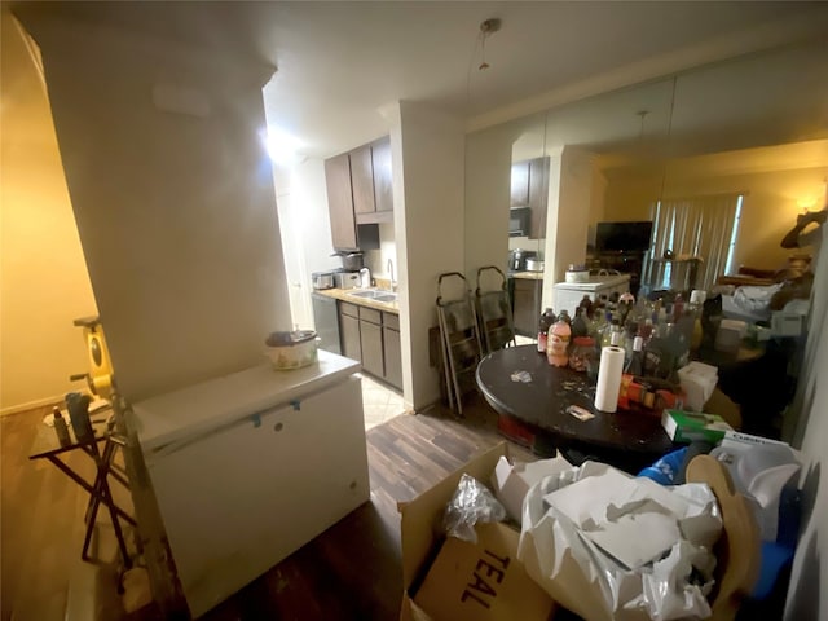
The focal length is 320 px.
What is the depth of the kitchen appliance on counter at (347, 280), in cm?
371.7
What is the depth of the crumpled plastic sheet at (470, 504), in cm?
85.7
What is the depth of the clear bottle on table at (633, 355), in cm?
127.4
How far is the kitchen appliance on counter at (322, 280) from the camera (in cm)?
368.2
